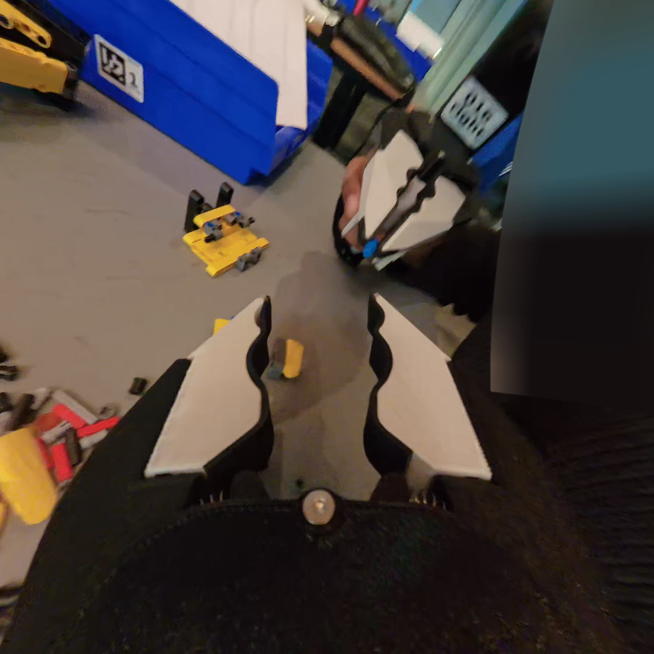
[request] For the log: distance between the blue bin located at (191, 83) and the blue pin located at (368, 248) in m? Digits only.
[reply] 0.241
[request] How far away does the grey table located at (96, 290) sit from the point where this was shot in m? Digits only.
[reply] 0.173
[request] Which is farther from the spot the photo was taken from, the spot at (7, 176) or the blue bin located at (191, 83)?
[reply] blue bin located at (191, 83)
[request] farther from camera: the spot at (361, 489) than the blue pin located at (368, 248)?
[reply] yes
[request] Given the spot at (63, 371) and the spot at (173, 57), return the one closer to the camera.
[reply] spot at (63, 371)
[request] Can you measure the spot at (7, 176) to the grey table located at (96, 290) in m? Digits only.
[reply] 0.101
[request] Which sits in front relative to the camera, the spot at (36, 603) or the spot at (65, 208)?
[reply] spot at (36, 603)
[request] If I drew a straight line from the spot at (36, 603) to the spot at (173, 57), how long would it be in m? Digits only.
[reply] 0.335
